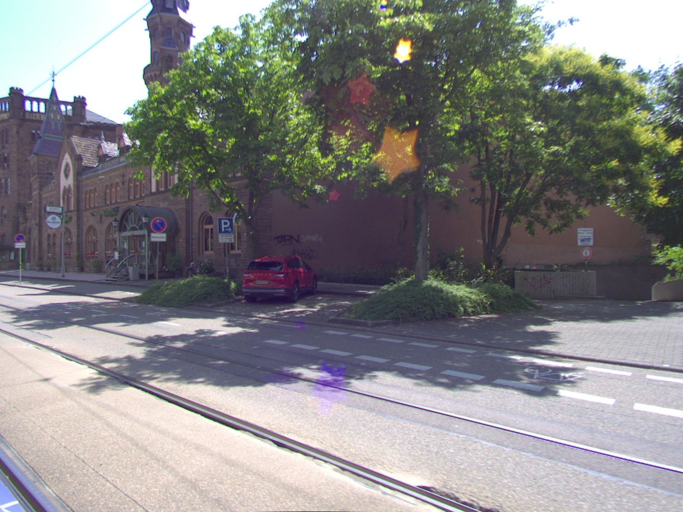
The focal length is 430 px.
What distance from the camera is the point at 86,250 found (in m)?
35.2

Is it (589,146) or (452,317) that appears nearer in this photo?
(452,317)

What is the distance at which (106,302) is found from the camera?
54.8 feet

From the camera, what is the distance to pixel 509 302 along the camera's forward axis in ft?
39.6

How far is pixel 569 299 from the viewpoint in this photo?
14431mm

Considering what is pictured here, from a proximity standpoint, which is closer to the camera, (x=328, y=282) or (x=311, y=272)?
(x=311, y=272)

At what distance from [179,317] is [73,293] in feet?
40.5

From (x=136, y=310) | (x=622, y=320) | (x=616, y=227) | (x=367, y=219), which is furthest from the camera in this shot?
(x=616, y=227)

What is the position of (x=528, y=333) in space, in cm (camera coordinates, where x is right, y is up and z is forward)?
(367, -148, 866)

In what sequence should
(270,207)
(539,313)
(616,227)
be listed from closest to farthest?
(539,313), (270,207), (616,227)

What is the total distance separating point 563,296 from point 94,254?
110 ft

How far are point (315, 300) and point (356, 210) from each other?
378 inches

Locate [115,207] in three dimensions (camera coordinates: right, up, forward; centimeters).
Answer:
(-1705, 355, 3108)

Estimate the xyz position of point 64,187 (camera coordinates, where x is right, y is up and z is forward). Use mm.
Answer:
(-25118, 6069, 37036)

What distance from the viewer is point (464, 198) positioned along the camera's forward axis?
2752 cm

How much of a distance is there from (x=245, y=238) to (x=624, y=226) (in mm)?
29506

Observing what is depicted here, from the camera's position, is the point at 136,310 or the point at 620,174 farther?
the point at 620,174

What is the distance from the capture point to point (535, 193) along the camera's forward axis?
779 inches

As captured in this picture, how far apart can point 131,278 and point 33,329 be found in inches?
599

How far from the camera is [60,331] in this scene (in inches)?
347

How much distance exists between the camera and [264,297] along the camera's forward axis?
46.9 feet

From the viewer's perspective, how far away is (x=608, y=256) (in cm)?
3357

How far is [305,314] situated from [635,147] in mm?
11952
